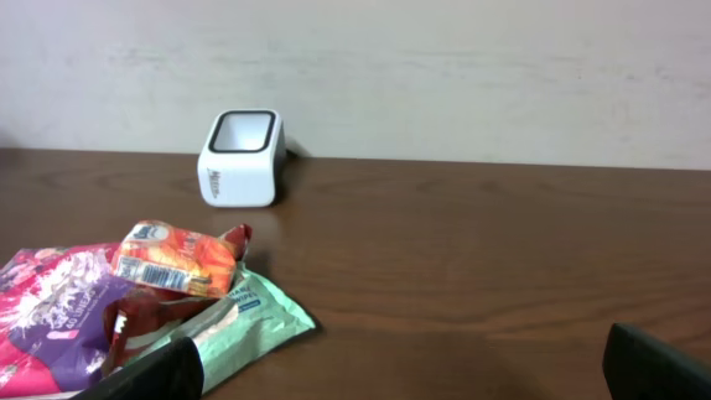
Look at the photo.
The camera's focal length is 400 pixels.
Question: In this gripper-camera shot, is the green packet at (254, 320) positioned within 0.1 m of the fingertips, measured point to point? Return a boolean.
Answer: false

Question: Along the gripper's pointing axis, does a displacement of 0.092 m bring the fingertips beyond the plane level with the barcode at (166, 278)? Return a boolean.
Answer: false

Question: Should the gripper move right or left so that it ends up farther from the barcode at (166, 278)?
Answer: right

